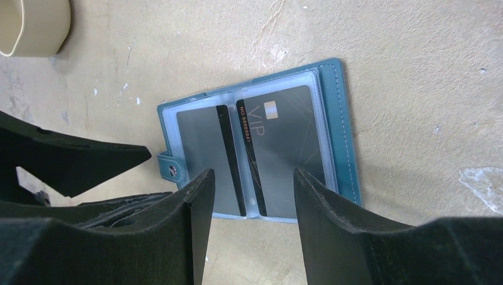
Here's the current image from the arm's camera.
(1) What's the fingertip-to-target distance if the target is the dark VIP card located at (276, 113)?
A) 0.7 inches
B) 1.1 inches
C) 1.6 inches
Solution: C) 1.6 inches
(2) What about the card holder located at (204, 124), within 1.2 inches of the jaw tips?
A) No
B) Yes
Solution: A) No
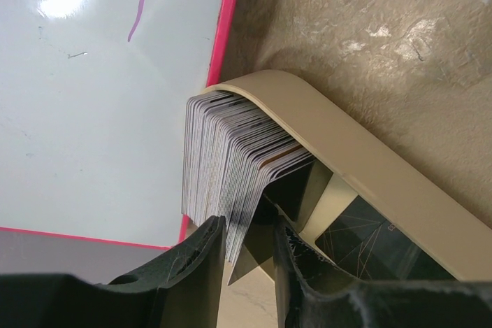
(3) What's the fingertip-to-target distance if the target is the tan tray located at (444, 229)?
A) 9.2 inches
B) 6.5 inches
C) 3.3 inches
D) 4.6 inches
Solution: C) 3.3 inches
